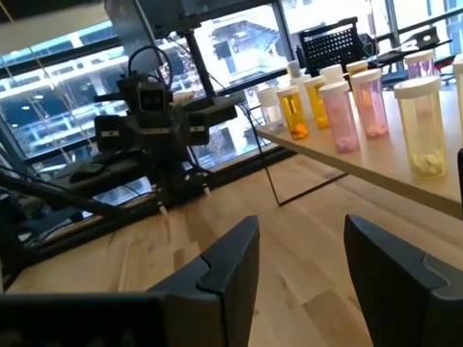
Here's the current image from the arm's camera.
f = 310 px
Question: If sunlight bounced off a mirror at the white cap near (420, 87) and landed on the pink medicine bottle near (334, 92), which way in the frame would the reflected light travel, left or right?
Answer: Left.

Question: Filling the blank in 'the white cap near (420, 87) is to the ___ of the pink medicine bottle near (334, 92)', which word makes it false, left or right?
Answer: Left.

